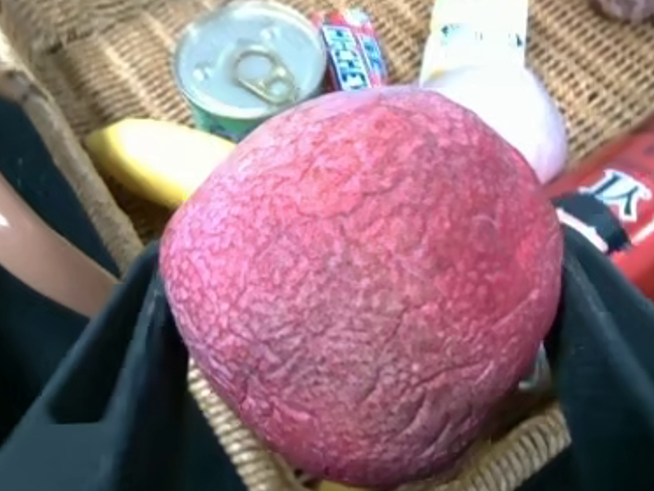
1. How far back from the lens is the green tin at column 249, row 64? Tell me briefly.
Somewhere near 233 mm.
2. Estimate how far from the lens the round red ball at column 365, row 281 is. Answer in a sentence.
The depth is 80 mm.
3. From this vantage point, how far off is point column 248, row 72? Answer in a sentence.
It's 231 mm away.
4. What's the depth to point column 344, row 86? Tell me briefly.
Depth: 247 mm.
